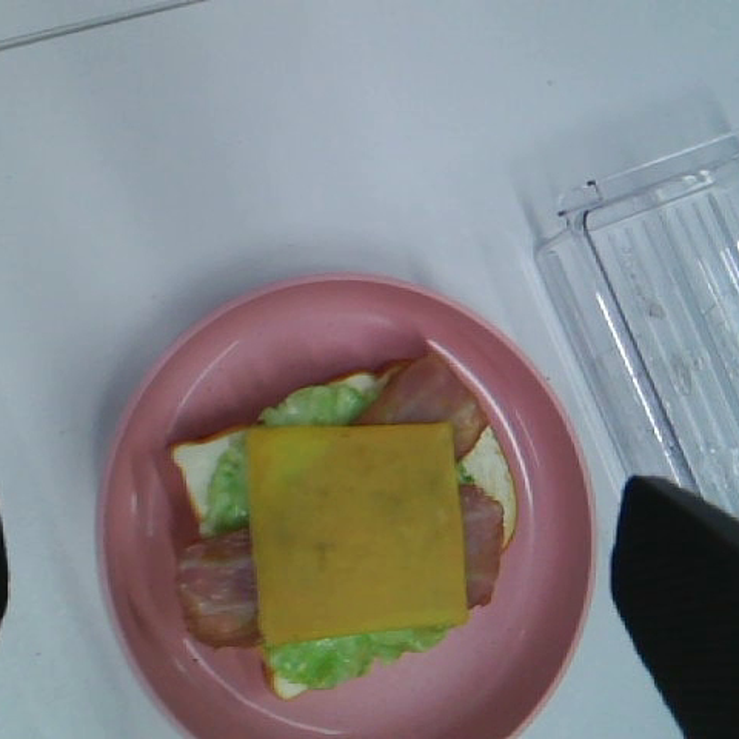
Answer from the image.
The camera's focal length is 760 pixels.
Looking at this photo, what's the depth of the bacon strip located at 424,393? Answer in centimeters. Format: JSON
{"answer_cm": 31.8}
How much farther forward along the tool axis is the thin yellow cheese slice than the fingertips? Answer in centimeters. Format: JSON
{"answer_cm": 15.1}
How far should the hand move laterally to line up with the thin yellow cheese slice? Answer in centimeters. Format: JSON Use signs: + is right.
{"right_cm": 2.0}
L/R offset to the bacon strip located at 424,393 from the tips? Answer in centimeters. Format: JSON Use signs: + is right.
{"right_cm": 5.1}
